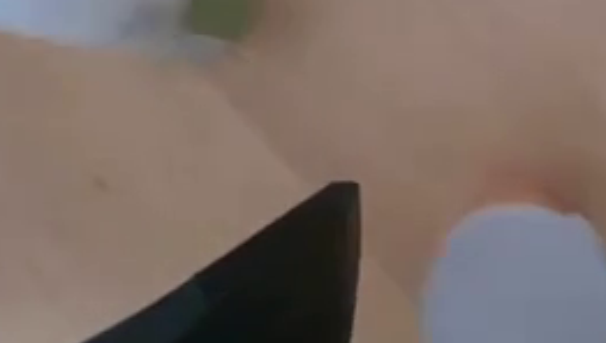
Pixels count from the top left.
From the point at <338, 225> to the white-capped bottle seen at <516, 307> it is 2.6 centimeters.
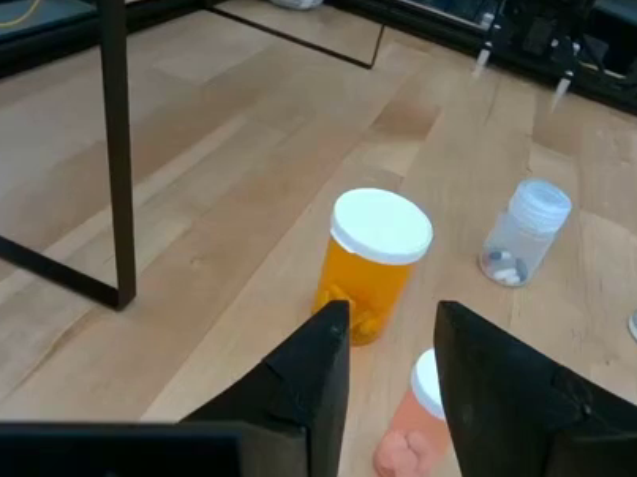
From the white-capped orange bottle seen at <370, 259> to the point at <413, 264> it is 2.1 centimeters.
